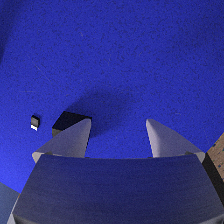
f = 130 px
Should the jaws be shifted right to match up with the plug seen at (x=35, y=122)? no
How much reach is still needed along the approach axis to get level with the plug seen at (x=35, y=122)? 2.6 inches along the approach axis.
